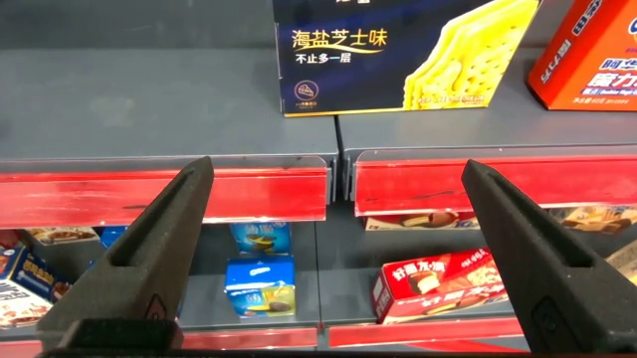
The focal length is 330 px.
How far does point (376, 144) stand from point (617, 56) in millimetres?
170

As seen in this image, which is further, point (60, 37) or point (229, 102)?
point (60, 37)

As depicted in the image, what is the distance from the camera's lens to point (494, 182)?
0.109m

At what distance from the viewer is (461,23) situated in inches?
7.80

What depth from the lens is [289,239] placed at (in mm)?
555

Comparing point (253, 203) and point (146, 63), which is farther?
point (146, 63)

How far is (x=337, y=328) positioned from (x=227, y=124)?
41.2 centimetres

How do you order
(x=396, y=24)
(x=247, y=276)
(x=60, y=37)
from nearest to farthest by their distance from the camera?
(x=396, y=24) → (x=60, y=37) → (x=247, y=276)

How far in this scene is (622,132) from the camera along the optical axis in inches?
9.09

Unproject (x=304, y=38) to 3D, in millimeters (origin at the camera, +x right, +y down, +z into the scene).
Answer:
(-8, -85, 197)

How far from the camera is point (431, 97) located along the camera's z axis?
9.34 inches

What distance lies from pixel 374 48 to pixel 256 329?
467 millimetres

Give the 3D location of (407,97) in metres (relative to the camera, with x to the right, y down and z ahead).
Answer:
(0.065, -0.058, 0.236)

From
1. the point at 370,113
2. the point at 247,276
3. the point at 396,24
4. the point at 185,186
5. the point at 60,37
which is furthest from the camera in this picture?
the point at 247,276

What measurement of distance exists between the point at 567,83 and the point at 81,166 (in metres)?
0.340

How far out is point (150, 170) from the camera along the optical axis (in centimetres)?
21.6

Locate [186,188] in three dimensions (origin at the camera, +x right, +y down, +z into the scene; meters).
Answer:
(-0.042, 0.003, 0.104)

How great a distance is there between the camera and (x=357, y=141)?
221 millimetres

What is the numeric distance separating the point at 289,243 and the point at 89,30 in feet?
1.300

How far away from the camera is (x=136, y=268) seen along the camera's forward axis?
0.076 meters

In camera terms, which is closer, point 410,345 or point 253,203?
point 253,203

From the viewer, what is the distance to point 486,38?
0.206 metres

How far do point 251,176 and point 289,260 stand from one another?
0.283m
